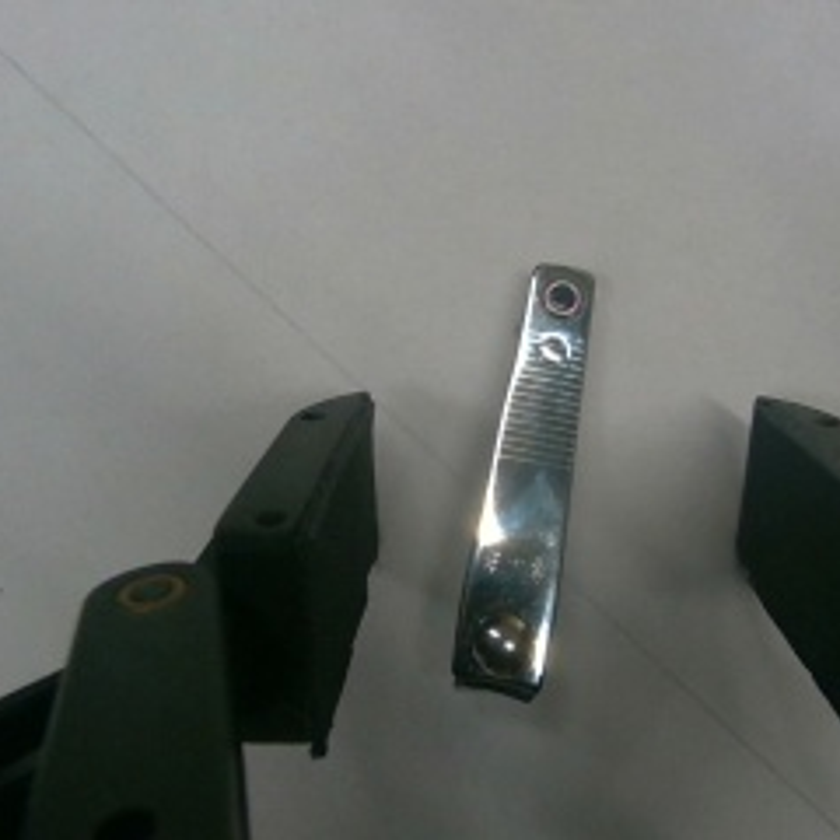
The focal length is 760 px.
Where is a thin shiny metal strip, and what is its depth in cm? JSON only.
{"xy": [512, 586], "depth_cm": 9.6}
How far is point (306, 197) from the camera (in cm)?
11.2
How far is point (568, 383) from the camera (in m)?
0.10
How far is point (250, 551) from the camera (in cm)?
6.3
